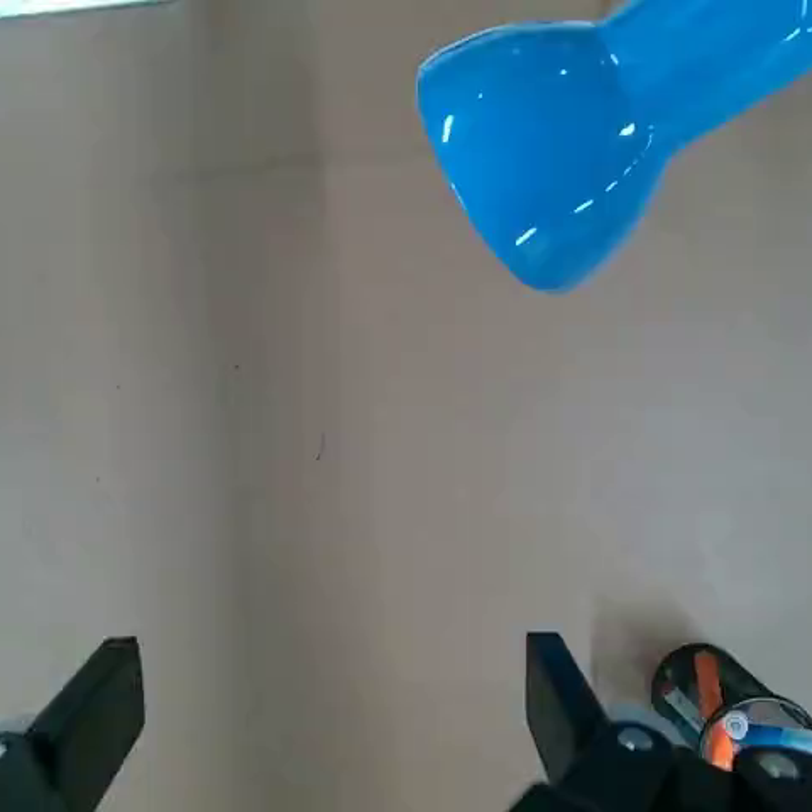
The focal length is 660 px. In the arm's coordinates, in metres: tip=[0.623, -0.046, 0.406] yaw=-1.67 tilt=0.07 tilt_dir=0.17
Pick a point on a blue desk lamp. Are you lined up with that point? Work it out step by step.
Blue desk lamp: at (555, 122)
Where the gripper would land: (376, 449)
Gap right in the image ~ 0.070 m
Gap up in the image ~ 0.151 m
Image right, in the arm's axes = (cos(yaw), sin(yaw)) = (cos(-1.67), sin(-1.67)) = (-0.099, -0.995)
Image up, in the arm's axes = (-sin(yaw), cos(yaw)) = (0.995, -0.099)
Move = gap right * image right + gap up * image up = 0.070 * (-0.099, -0.995) + 0.151 * (0.995, -0.099) = (0.143, -0.085) m
Goal = tip + move = (0.623, -0.046) + (0.143, -0.085) = (0.766, -0.131) m
Length of the move = sqrt(0.143**2 + (-0.085)**2) = 0.166 m
Lined up (within 0.02 m)? 0.166 >= 0.02, so no
